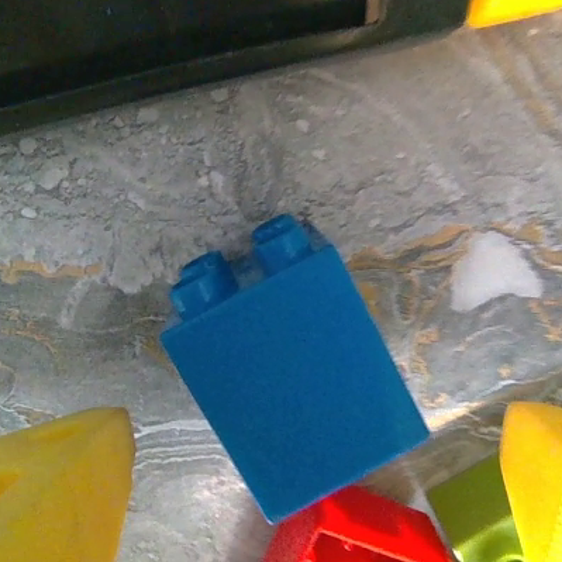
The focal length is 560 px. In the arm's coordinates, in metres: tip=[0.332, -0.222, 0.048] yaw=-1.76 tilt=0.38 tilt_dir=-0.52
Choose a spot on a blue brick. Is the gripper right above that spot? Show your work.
Blue brick: at (293, 361)
Spot straight below the gripper: (314, 435)
Error right in the image ≈ -0.004 m
Error up in the image ≈ 0.014 m
Image right, in the arm's axes = (cos(yaw), sin(yaw)) = (cos(-1.76), sin(-1.76)) = (-0.188, -0.982)
Image up, in the arm's axes = (-sin(yaw), cos(yaw)) = (0.982, -0.188)
Move = error right · image right + error up · image up = -0.004 · (-0.188, -0.982) + 0.014 · (0.982, -0.188) = (0.014, 0.001) m
Target = tip + move = (0.332, -0.222) + (0.014, 0.001) = (0.346, -0.221) m
Distance to move = √(0.014² + 0.001²) = 0.014 m
Lined up (within 0.02 m)? 0.014 < 0.02, so yes
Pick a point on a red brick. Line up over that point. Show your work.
Red brick: at (357, 540)
Spot straight below the gripper: (314, 435)
Error right in the image ≈ 0.009 m
Error up in the image ≈ -0.025 m
Image right, in the arm's axes = (cos(yaw), sin(yaw)) = (cos(-1.76), sin(-1.76)) = (-0.188, -0.982)
Image up, in the arm's axes = (-sin(yaw), cos(yaw)) = (0.982, -0.188)
Move = error right · image right + error up · image up = 0.009 · (-0.188, -0.982) + (-0.025) · (0.982, -0.188) = (-0.026, -0.004) m
Target = tip + move = (0.332, -0.222) + (-0.026, -0.004) = (0.306, -0.226) m
Distance to move = √((-0.026)² + (-0.004)²) = 0.026 m
Lined up already (within 0.02 m)? 0.026 ≥ 0.02, so no
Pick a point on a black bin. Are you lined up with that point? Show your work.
Black bin: at (117, 7)
Spot straight below the gripper: (314, 435)
Error right in the image ≈ -0.028 m
Error up in the image ≈ 0.066 m
Image right, in the arm's axes = (cos(yaw), sin(yaw)) = (cos(-1.76), sin(-1.76)) = (-0.188, -0.982)
Image up, in the arm's axes = (-sin(yaw), cos(yaw)) = (0.982, -0.188)
Move = error right · image right + error up · image up = -0.028 · (-0.188, -0.982) + 0.066 · (0.982, -0.188) = (0.070, 0.015) m
Target = tip + move = (0.332, -0.222) + (0.070, 0.015) = (0.402, -0.207) m
Distance to move = √(0.070² + 0.015²) = 0.072 m
Lined up (within 0.02 m)? 0.072 ≥ 0.02, so no
